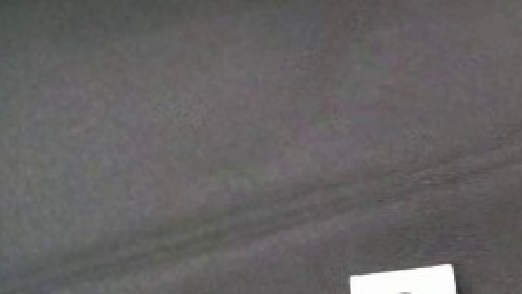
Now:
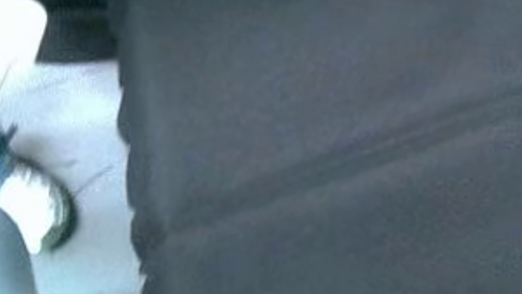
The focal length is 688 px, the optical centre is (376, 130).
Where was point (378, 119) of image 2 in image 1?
[202, 196]
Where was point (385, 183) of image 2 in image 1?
[196, 283]
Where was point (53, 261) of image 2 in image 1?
out of view
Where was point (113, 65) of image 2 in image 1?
hidden
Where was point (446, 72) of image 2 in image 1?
[295, 142]
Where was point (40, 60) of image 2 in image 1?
out of view
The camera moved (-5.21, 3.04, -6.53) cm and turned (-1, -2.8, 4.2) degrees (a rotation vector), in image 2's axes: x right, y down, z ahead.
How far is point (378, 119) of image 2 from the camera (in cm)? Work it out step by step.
In image 1: (202, 196)
Lens distortion: small
Corrected for the turn = (202, 196) rotated by (1, 2.8, -4.2) degrees = (242, 194)
Parallax in x = 242 - 378 = -136 px
Pixels from centre = 242 - 376 = -134 px
Depth = (focal length · move right - pixels from centre · move ahead) / parallax = (688 · (-5.21) - (-134) · (-6.53)) / (-136) = (-3584.48 - 875.02) / (-136) = -4459.5 / (-136) = 32.8 cm
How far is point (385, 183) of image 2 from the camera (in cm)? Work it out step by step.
In image 1: (196, 283)
Lens distortion: small
Corrected for the turn = (196, 283) rotated by (1, 2.8, -4.2) degrees = (243, 280)
Parallax in x = 243 - 385 = -142 px
Pixels from centre = 243 - 376 = -133 px
Depth = (focal length · move right - pixels from centre · move ahead) / parallax = (688 · (-5.21) - (-133) · (-6.53)) / (-142) = (-3584.48 - 868.49) / (-142) = -4452.97 / (-142) = 31.4 cm
